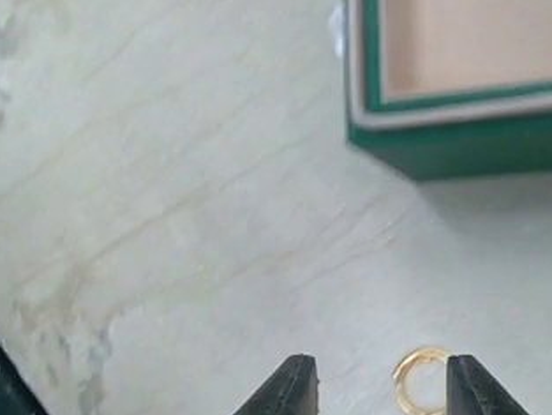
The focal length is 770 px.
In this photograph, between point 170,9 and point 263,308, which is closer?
point 263,308

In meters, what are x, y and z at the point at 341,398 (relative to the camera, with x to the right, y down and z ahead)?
(0.021, 0.062, 0.244)

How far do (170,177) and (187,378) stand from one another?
0.072m

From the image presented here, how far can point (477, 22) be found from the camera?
0.633ft

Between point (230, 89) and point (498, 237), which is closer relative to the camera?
point (498, 237)

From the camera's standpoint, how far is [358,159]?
0.826 ft

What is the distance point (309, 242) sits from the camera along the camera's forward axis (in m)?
0.256

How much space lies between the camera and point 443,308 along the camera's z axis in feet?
0.763

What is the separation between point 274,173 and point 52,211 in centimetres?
9.4

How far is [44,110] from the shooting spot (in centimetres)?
31.4

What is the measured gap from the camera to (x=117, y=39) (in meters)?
0.302

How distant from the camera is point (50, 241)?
30.5 centimetres

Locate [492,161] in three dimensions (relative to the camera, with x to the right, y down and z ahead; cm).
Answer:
(6.0, -1.3, 20.7)

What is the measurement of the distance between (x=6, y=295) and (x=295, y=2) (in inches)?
6.17

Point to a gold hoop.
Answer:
(422, 385)

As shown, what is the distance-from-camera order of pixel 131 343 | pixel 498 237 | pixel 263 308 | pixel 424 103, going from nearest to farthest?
pixel 424 103
pixel 498 237
pixel 263 308
pixel 131 343

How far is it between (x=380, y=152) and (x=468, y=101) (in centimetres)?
3.1

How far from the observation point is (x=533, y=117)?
0.172 meters
